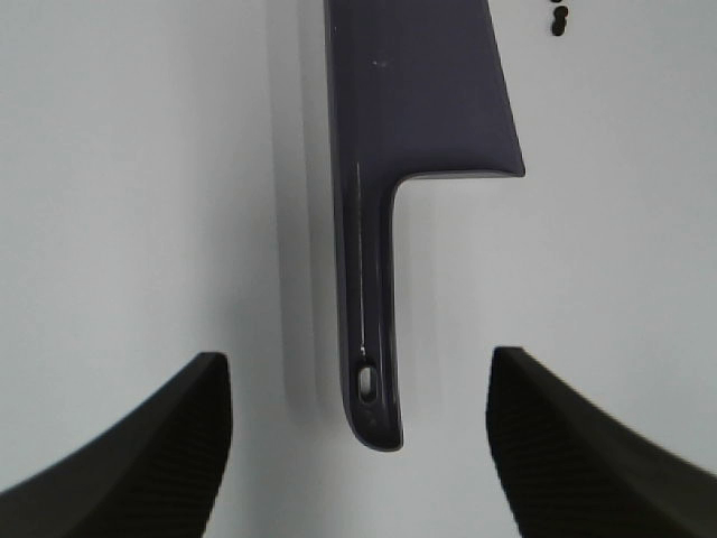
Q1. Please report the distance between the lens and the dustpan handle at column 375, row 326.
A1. 311 mm or so.

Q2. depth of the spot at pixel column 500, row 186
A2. It's 329 mm away.

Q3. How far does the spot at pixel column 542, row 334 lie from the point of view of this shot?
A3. Somewhere near 336 mm.

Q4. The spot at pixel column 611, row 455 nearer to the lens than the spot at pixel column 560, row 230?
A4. yes

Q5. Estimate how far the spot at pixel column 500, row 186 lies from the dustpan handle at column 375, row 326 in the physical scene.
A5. That's roughly 111 mm.

